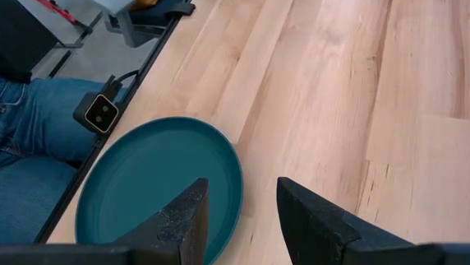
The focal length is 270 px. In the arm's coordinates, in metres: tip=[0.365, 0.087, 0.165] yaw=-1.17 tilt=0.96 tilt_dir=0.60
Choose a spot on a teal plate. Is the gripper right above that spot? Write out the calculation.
Teal plate: at (174, 151)
Where the gripper would land: (283, 257)
Error right in the image ≈ -0.119 m
Error up in the image ≈ 0.127 m
Image right, in the arm's axes = (cos(yaw), sin(yaw)) = (cos(-1.17), sin(-1.17)) = (0.390, -0.921)
Image up, in the arm's axes = (-sin(yaw), cos(yaw)) = (0.921, 0.390)
Move = error right × image right + error up × image up = -0.119 × (0.390, -0.921) + 0.127 × (0.921, 0.390) = (0.071, 0.159) m
Goal = tip + move = (0.365, 0.087) + (0.071, 0.159) = (0.436, 0.246) m
Distance to move = √(0.071² + 0.159²) = 0.174 m
Lined up (within 0.02 m)? 0.174 ≥ 0.02, so no
